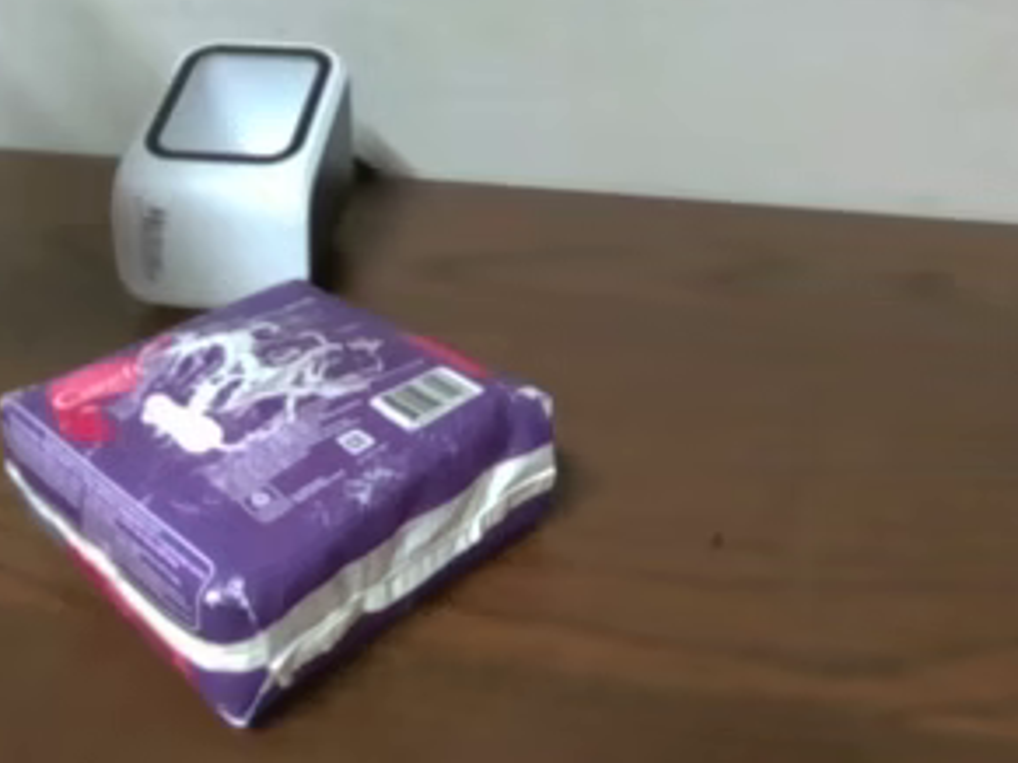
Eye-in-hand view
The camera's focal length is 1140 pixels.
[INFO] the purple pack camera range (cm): 31
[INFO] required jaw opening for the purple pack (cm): 12
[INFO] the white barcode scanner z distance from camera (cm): 47
